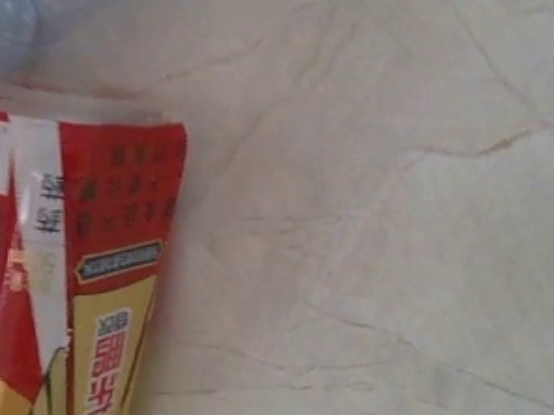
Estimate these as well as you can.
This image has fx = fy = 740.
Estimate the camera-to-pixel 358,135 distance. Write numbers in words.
Two hundred three millimetres
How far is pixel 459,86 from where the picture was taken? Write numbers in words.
One hundred ninety millimetres
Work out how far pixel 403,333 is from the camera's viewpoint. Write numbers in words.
Two hundred three millimetres
